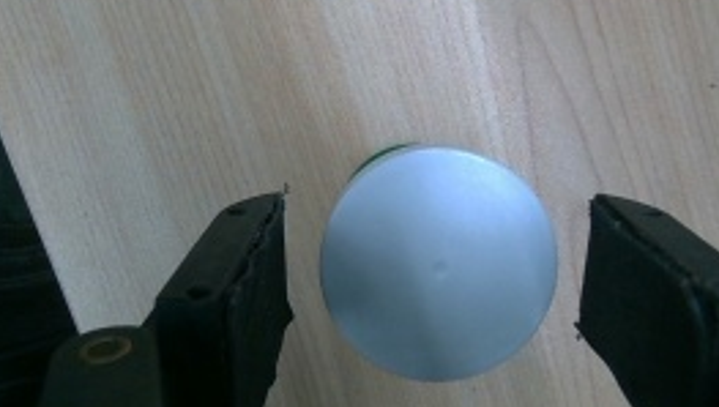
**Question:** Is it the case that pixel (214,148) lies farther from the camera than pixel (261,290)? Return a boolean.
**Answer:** true

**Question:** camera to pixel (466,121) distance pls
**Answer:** 14.8 centimetres

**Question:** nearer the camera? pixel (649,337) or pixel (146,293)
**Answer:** pixel (649,337)

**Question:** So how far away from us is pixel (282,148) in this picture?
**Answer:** 15.0 centimetres

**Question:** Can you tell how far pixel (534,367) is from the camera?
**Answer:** 15.6 centimetres

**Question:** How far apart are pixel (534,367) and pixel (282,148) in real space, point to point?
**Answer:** 8.7 centimetres

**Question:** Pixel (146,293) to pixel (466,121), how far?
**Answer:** 9.3 centimetres

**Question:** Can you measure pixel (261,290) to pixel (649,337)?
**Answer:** 5.4 centimetres

